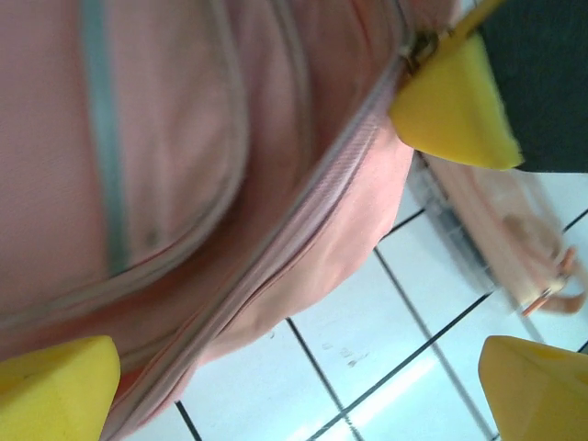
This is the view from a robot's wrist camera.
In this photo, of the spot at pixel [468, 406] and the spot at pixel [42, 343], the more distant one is the spot at pixel [468, 406].
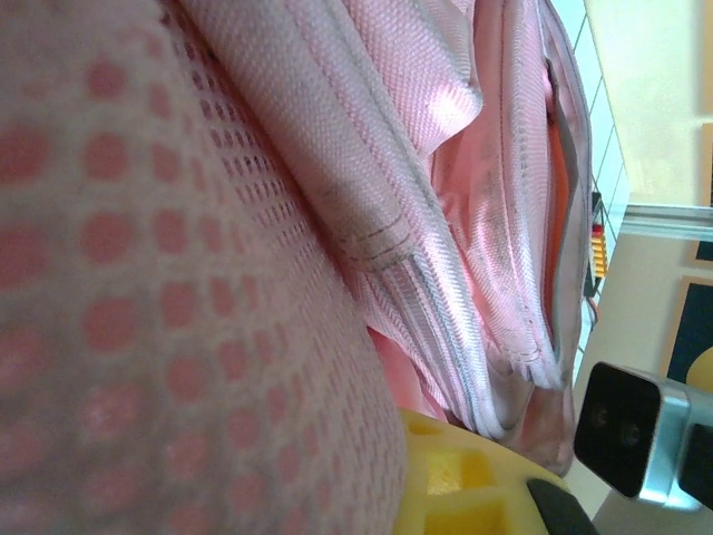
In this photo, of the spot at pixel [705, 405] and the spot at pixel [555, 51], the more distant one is the spot at pixel [555, 51].
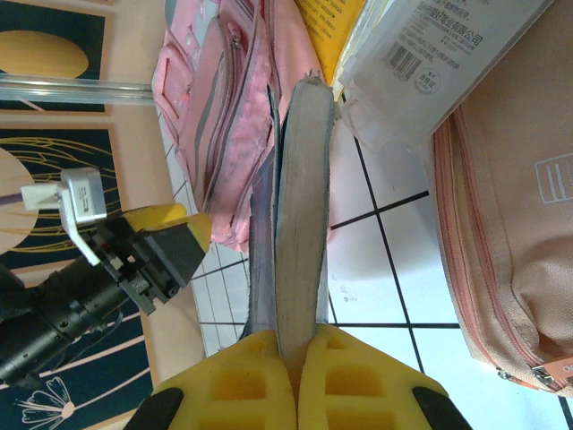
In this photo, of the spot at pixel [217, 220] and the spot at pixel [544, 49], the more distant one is the spot at pixel [217, 220].
